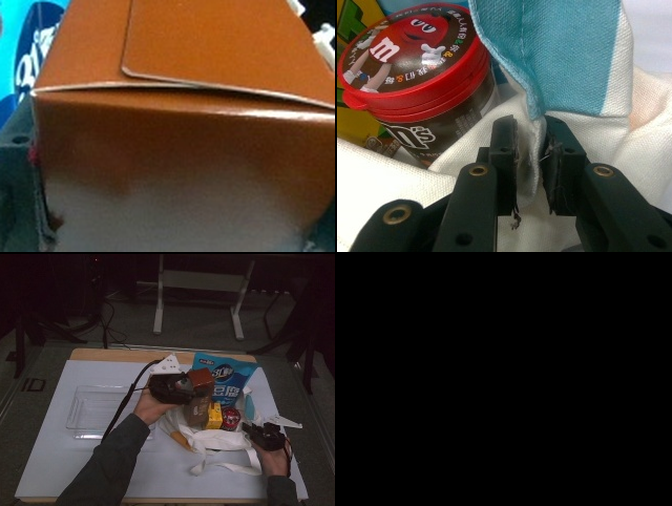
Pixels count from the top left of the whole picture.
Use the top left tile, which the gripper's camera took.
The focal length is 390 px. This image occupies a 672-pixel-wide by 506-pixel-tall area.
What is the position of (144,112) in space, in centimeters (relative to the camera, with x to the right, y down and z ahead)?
(-0.4, -0.2, 6.1)

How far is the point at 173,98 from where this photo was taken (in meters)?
0.062

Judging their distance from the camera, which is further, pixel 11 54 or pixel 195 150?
pixel 11 54

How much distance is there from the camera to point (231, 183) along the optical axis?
0.072 metres

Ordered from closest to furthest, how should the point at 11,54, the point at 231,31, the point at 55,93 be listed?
the point at 55,93 < the point at 231,31 < the point at 11,54

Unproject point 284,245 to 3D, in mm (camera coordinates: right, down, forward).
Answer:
(24, 25, 85)

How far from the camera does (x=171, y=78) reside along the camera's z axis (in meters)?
0.063

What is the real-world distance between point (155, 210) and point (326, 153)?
32mm

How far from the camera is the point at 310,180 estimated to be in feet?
0.237

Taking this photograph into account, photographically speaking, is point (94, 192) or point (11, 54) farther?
point (11, 54)

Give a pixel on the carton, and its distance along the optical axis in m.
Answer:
[195,140], 0.065 m

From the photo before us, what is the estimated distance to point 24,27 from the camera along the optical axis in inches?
6.44

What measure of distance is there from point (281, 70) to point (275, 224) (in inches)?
1.22

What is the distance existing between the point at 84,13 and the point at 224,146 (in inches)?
1.64

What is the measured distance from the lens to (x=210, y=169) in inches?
2.73

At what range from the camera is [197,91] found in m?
0.064

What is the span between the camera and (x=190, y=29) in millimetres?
78
